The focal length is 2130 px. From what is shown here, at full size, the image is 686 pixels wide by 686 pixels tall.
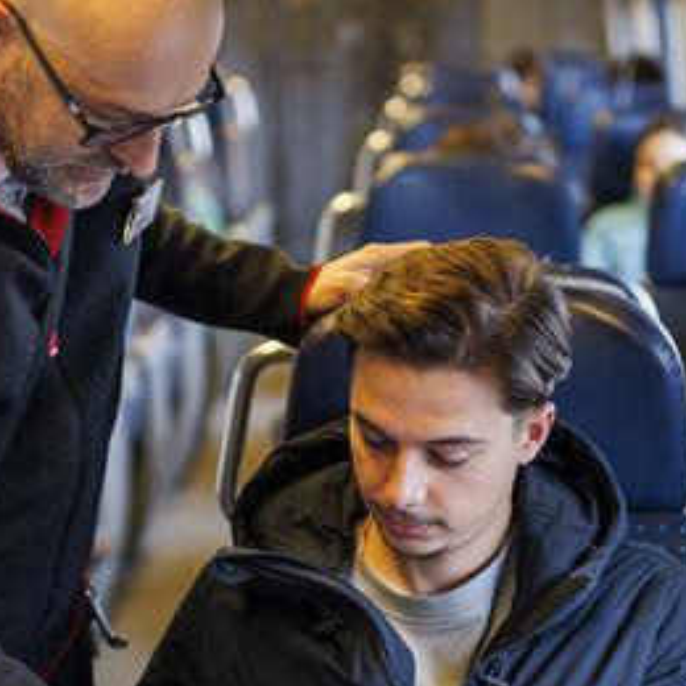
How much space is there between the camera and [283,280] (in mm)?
2773

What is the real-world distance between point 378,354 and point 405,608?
0.30 meters

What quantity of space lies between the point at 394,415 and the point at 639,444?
24.7 inches

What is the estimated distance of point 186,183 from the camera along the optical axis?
8951 mm

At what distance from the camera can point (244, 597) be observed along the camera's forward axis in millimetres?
2466

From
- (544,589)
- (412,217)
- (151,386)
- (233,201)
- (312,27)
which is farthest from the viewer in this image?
(312,27)

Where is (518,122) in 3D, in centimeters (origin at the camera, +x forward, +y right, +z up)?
(896, 73, 92)

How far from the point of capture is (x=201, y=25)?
6.77ft

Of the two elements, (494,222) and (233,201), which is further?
(233,201)

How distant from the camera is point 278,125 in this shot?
2048 centimetres

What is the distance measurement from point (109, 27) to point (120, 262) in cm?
51

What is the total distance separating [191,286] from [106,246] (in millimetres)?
362

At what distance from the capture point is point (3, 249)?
2171 mm

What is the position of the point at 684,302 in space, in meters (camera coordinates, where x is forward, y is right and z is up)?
(6.12, 0.98, 0.12)

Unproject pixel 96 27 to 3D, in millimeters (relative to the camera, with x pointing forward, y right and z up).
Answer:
(1991, -223, 285)

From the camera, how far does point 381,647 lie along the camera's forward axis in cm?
234

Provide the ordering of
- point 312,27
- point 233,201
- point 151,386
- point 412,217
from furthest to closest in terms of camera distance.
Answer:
point 312,27 > point 233,201 > point 151,386 > point 412,217

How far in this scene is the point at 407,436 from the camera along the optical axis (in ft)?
7.70

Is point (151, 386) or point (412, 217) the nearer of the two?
point (412, 217)

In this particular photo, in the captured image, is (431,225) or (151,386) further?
(151,386)

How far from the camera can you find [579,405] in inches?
113

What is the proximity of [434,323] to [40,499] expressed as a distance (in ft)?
1.55

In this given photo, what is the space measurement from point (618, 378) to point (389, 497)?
0.62 m
